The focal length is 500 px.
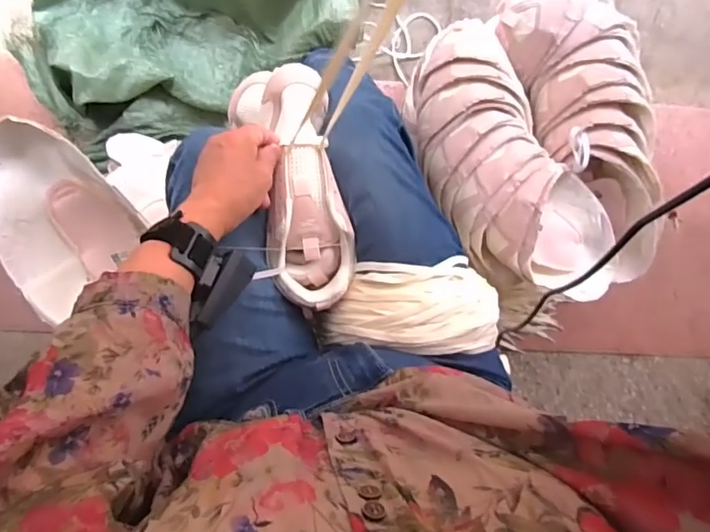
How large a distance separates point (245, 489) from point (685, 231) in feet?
3.48

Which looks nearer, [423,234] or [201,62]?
[423,234]

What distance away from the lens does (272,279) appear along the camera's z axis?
50.6 centimetres

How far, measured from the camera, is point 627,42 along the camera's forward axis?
72.6 centimetres

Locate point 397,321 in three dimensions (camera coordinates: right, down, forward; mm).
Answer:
(42, 55, 487)

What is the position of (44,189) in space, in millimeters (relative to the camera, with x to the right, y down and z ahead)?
(-313, -77, 500)

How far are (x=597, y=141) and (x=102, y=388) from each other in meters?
0.69

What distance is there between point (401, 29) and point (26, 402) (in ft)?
2.98

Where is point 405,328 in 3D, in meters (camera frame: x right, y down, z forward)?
(0.050, 0.061, 0.486)

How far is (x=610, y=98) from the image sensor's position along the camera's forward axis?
0.69 meters

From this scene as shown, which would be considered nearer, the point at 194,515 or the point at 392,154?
the point at 194,515

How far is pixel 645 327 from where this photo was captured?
101.9 cm

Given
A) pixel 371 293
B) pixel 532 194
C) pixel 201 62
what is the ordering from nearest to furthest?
1. pixel 371 293
2. pixel 532 194
3. pixel 201 62

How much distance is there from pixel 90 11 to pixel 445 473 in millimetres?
943

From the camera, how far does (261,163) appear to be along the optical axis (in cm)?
44.9

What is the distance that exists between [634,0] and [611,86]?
0.50m

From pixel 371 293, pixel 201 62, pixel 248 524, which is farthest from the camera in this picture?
pixel 201 62

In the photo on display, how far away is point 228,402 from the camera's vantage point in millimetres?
465

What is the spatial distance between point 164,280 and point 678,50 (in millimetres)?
1177

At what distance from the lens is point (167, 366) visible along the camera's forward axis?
32.6 cm

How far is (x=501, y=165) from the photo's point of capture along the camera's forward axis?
68.6cm

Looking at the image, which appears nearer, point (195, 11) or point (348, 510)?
point (348, 510)

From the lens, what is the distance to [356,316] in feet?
1.65
